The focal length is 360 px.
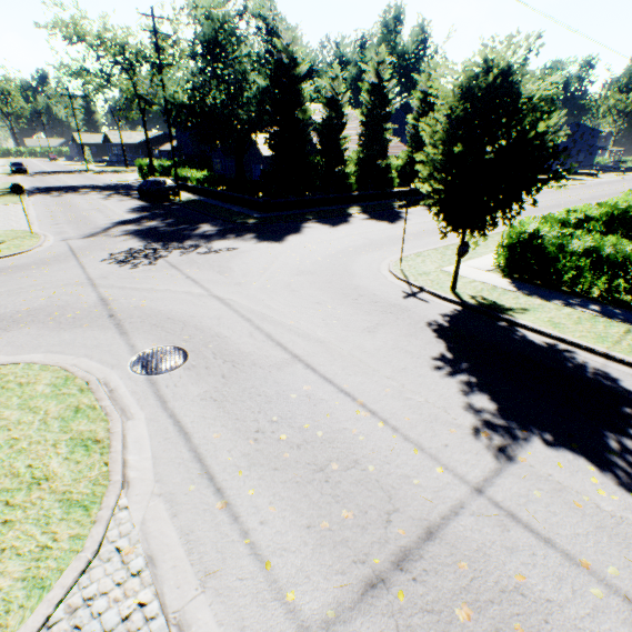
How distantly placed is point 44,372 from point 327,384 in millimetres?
5425

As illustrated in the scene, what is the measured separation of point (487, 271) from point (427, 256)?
2536mm

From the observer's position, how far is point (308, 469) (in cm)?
496

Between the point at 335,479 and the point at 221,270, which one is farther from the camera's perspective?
the point at 221,270

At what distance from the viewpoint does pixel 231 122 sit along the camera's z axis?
25.4 m

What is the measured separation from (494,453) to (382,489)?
187 cm

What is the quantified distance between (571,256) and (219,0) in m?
23.9

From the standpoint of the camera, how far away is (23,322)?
8.93 m

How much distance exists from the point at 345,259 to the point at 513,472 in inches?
411

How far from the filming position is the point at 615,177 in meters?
59.7

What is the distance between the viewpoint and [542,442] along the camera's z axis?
5462 millimetres

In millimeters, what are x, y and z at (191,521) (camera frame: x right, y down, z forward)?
(-1479, 2449, 4254)

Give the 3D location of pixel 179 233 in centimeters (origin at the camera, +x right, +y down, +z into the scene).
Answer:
(-694, -419, 1811)

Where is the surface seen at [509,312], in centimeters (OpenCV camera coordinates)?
(522, -9, 956)

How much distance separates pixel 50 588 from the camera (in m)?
3.54

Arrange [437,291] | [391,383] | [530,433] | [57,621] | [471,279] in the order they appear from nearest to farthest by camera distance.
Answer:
[57,621] < [530,433] < [391,383] < [437,291] < [471,279]

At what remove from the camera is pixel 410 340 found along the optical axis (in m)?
8.34

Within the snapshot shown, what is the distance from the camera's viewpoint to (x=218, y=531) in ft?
13.6

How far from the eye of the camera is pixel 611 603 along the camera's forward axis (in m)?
3.53

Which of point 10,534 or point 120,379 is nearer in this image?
point 10,534

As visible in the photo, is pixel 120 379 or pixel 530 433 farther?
pixel 120 379

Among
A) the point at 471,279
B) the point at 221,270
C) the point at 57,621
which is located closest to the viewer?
the point at 57,621

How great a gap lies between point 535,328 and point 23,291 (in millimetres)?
14481
